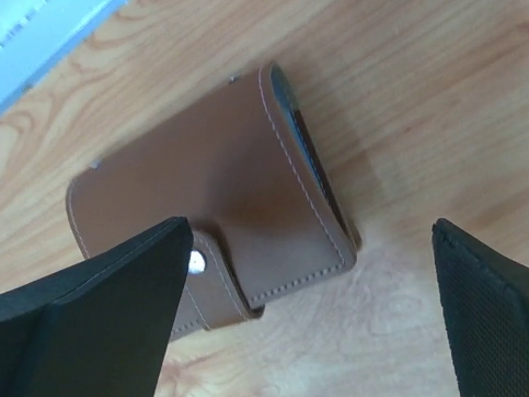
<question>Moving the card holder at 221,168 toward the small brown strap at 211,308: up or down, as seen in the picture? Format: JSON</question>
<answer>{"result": "down"}</answer>
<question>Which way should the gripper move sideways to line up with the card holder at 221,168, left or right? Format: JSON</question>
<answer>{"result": "left"}</answer>
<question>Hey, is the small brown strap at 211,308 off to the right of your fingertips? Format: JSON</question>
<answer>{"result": false}</answer>
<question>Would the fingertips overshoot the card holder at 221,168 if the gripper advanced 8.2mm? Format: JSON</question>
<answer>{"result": false}</answer>
